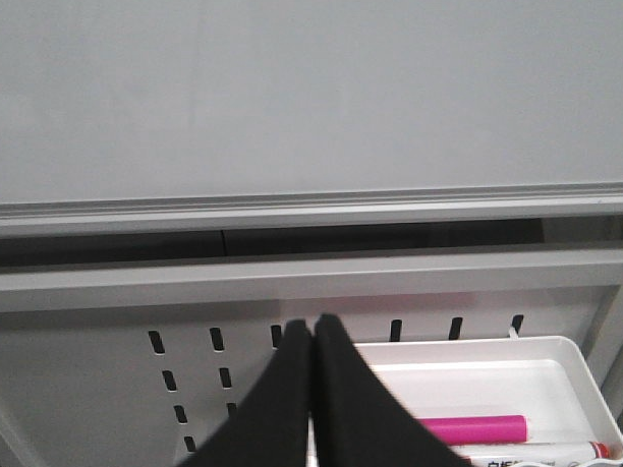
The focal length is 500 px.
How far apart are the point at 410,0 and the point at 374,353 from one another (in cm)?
22.0

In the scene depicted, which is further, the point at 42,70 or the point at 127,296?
the point at 127,296

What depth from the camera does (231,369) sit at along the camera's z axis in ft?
1.17

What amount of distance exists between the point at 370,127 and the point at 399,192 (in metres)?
0.04

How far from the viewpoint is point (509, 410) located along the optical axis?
0.32 meters

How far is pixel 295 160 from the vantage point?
0.905ft

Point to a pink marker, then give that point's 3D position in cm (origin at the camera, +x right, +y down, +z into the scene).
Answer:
(474, 429), at (9.7, 11.6, 30.1)

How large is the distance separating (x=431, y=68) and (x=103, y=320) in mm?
250

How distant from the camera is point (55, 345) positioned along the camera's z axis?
1.112 feet

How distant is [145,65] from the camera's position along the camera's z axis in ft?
0.80

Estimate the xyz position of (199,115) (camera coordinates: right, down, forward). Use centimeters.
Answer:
(-5.9, -6.2, 26.0)

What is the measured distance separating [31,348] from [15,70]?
18.9cm

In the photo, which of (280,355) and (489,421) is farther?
(489,421)

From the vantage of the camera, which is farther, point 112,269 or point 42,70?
point 112,269

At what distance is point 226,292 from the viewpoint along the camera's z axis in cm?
29.7

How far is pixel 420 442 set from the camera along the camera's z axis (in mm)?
68

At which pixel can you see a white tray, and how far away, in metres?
(581,378), 0.331 metres

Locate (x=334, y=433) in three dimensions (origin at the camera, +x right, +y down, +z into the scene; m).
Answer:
(0.003, 0.028, 0.071)

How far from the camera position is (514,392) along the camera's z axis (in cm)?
33.1
